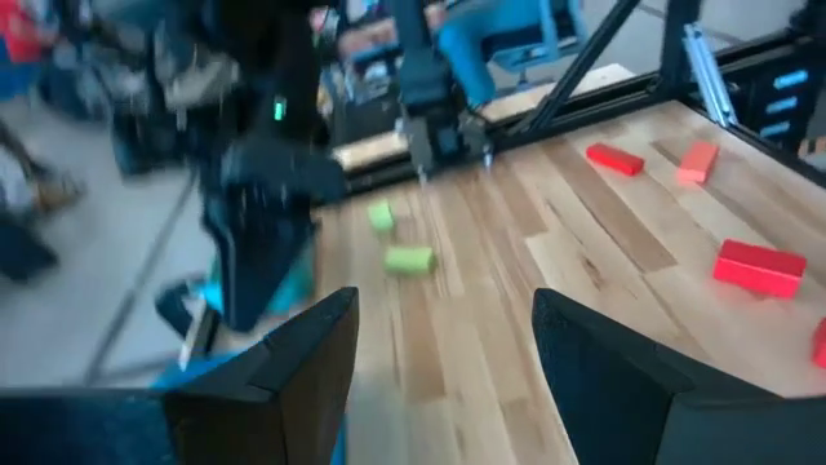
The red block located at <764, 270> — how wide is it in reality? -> It's about 4.0 centimeters across.
